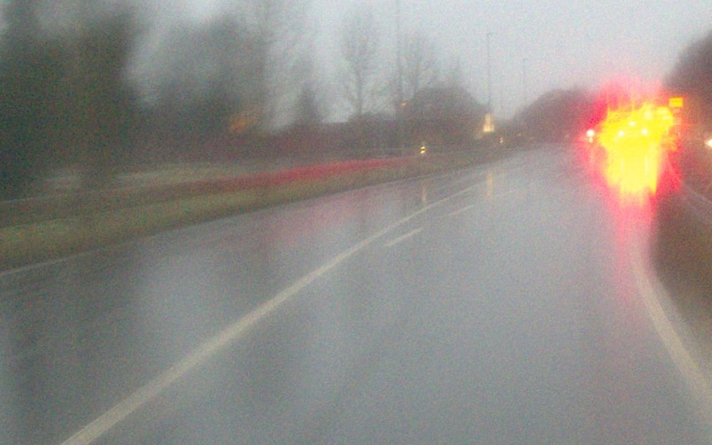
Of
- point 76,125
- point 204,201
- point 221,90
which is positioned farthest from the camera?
point 221,90

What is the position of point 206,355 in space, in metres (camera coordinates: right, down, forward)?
(-1.01, 0.86, 8.84)

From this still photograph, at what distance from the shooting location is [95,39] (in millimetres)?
26474

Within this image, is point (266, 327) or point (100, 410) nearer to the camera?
point (100, 410)

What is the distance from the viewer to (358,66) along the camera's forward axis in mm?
56075

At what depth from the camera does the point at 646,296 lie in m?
11.3

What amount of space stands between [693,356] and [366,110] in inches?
1896

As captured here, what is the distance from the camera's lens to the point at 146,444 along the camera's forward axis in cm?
644

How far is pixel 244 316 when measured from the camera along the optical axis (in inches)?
394

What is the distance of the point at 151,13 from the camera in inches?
1092

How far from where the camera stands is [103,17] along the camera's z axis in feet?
88.3

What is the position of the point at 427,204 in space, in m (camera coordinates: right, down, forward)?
(3.00, -0.73, 52.88)

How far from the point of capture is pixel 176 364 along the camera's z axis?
26.1 ft

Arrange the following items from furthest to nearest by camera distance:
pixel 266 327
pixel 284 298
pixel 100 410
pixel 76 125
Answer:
pixel 76 125 > pixel 284 298 > pixel 266 327 > pixel 100 410

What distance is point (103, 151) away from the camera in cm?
2735

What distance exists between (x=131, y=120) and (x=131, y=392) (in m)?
20.2

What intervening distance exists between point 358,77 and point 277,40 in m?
14.9

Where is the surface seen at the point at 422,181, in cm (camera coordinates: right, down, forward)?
(280, -165, 5285)

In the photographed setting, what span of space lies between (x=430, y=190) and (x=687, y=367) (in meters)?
44.8

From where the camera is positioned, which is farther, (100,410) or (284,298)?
(284,298)

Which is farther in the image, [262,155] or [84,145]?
[262,155]

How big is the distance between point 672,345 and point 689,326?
2.84 ft

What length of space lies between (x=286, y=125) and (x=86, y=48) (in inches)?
617
